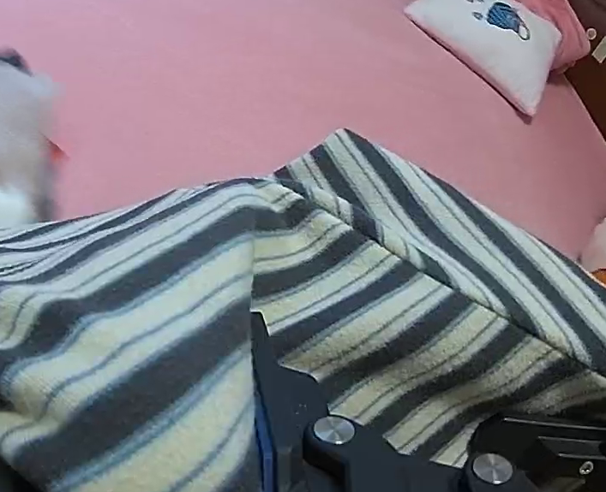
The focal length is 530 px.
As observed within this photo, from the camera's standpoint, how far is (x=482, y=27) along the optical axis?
3.919 ft

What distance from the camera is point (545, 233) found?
1.061 meters

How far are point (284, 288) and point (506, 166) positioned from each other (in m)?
1.070

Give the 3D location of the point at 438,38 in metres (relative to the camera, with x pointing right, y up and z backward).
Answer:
(0.359, 0.497, -1.217)

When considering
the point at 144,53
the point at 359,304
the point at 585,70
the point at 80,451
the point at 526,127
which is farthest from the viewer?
the point at 585,70

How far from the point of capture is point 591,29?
1505mm

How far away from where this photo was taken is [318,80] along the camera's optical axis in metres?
0.880

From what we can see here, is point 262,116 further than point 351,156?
Yes

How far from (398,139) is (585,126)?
952 millimetres

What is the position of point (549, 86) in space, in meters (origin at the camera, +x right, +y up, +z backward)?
(0.803, 0.463, -1.483)

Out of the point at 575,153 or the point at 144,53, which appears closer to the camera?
the point at 144,53

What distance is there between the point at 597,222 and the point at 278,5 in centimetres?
95.8

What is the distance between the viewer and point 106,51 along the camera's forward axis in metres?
0.658

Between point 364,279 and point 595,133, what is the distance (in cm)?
166.7

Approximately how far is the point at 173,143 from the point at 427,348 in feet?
1.796

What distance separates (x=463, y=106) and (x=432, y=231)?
105.0cm

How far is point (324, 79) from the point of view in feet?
2.929

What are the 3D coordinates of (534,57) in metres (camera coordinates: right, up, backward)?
(0.626, 0.455, -1.214)

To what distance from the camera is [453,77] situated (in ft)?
3.893

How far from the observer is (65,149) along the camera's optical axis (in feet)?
1.807

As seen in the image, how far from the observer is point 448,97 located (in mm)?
1115

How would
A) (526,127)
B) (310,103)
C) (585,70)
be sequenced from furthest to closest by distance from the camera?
(585,70), (526,127), (310,103)

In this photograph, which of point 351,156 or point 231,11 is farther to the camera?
point 231,11
